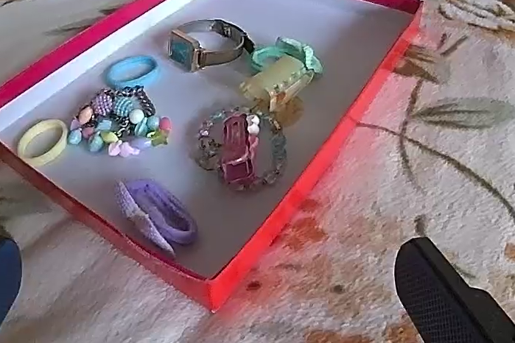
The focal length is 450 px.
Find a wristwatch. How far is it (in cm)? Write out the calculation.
Pixel: (185, 50)
Endpoints: (167, 52), (245, 33)
Size in pixels = √((245 - 167)² + (52 - 33)²) = 80 px
True size ≈ 6.5 cm
Depth = focal length · true size / size in pixels = 450 · 6.5 / 80 = 36.6 cm
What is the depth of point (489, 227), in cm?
18.8
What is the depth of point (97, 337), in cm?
18.3
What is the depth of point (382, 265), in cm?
18.4
